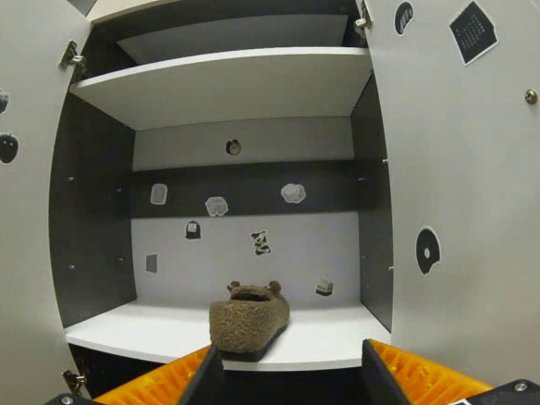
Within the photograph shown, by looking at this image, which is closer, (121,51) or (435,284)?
(435,284)

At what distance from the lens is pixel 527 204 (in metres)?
0.107

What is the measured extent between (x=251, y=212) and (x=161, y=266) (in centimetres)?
25.6

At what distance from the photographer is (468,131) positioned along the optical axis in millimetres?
160

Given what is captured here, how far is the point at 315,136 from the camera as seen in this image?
63.8 cm

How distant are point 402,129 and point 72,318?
596 millimetres

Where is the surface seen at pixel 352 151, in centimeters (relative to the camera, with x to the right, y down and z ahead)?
(18.2, -13.0, 62.7)

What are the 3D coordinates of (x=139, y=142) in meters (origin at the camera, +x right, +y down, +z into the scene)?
(-0.326, -0.168, 0.670)

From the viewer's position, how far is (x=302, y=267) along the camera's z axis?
616 millimetres

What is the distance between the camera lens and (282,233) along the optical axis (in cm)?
62.6

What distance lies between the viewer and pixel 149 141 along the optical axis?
0.669 m

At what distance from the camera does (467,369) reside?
141mm

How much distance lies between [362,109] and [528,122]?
44.2 cm

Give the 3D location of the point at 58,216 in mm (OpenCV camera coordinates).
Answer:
(-352, 25, 399)

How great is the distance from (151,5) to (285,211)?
0.561 meters

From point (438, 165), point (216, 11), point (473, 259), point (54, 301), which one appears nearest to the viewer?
point (473, 259)

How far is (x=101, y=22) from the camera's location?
0.412 meters

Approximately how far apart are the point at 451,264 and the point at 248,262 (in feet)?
1.587

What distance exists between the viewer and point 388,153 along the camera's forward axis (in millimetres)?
330

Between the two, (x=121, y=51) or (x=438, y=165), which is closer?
(x=438, y=165)

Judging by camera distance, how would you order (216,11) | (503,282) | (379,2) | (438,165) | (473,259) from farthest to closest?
(216,11)
(379,2)
(438,165)
(473,259)
(503,282)

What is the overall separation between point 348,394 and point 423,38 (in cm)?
65.3

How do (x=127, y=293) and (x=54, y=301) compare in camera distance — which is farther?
(x=127, y=293)
